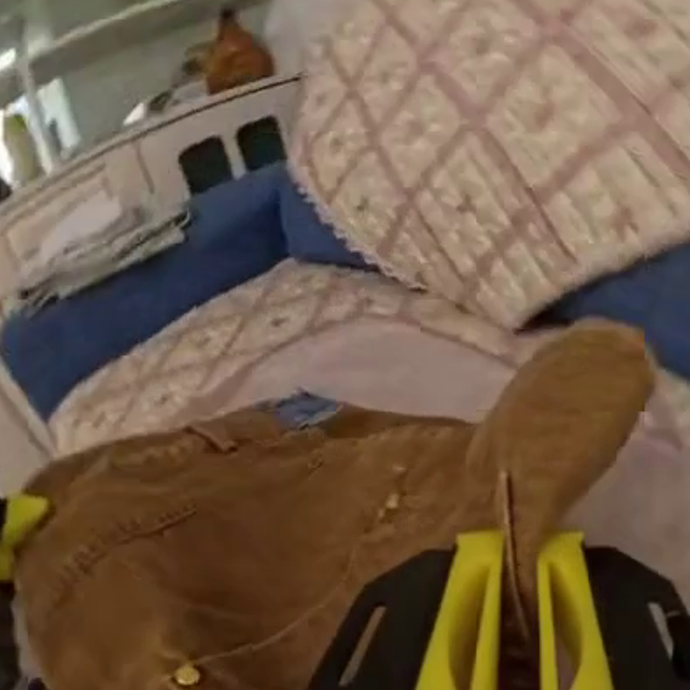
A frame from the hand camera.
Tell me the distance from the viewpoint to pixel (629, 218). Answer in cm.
47.6 centimeters
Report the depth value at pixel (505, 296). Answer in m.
0.641 meters
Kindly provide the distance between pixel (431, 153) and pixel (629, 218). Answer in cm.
33.2 centimeters
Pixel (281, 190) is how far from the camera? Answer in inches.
47.2 inches
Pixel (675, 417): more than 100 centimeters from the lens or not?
no
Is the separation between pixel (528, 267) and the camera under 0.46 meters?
no
